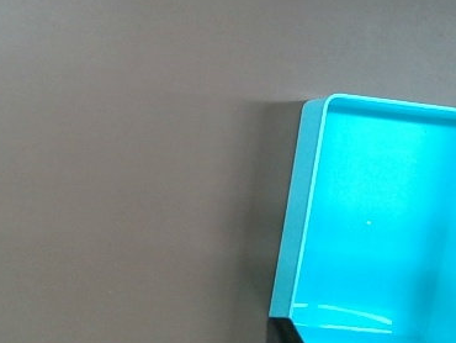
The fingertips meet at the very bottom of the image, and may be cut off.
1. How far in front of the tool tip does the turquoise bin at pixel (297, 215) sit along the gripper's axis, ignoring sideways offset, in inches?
The forward distance from the fingertips along the tool axis to the turquoise bin at pixel (297, 215) is 15.5 inches.
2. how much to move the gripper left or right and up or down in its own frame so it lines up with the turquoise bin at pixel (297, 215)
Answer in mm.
The in-plane displacement from the gripper axis to the turquoise bin at pixel (297, 215) amounts to 173 millimetres to the right and 57 millimetres down.
